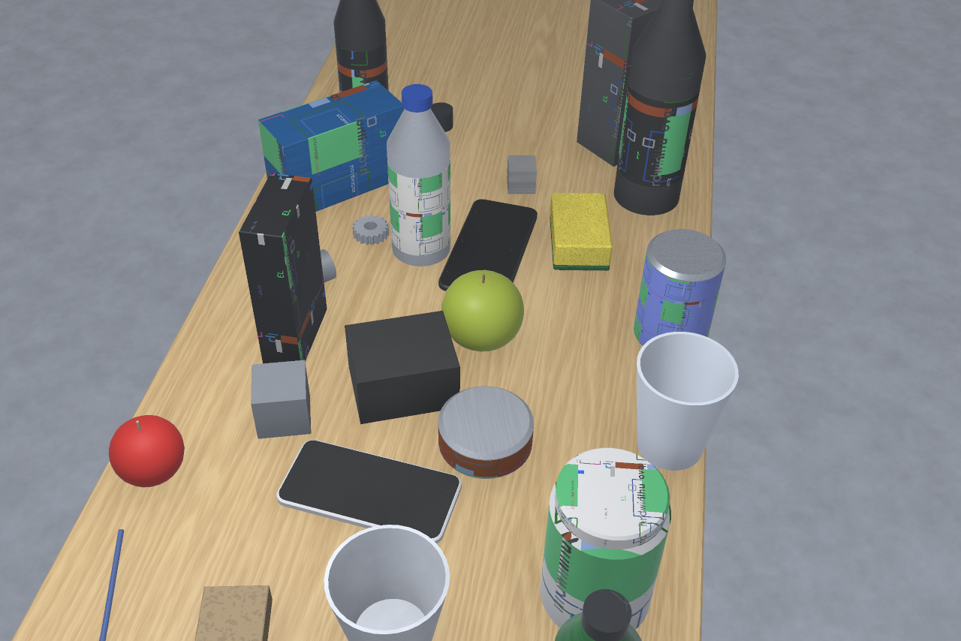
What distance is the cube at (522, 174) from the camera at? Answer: About 47in from the camera.
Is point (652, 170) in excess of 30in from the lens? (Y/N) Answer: Y
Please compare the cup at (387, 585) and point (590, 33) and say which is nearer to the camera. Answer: Should be the cup at (387, 585).
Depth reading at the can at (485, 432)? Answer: I'd say 36in.
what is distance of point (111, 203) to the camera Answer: Roughly 93in from the viewpoint.
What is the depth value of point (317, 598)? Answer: Roughly 33in.
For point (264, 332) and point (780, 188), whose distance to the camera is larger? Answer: Point (780, 188) is the farther one.
